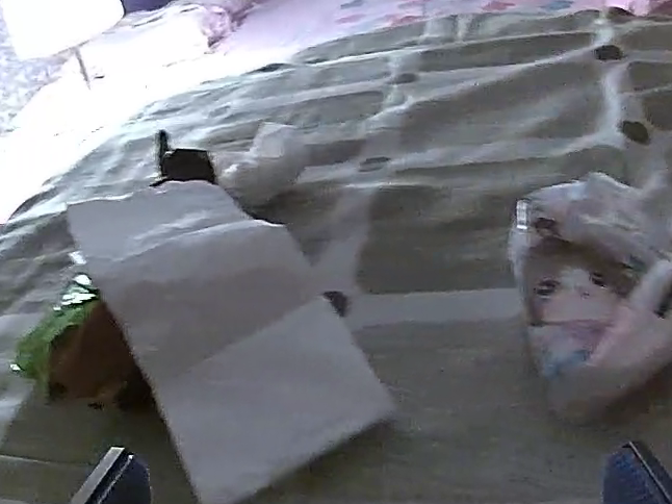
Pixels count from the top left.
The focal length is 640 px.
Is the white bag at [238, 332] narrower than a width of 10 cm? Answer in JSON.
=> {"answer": true}
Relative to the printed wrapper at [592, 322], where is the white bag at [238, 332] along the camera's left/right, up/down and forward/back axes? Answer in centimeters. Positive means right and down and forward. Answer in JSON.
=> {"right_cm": -9.9, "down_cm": 0.4, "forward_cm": 2.3}
